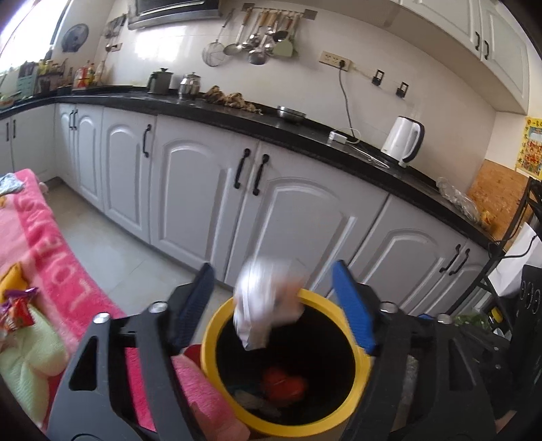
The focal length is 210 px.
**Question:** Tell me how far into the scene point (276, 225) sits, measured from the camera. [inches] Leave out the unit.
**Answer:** 25.3

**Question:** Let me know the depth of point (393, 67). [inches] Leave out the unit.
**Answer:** 28.9

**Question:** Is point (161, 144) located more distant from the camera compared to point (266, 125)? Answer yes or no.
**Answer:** Yes.

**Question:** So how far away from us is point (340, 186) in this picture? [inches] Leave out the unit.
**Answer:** 21.3

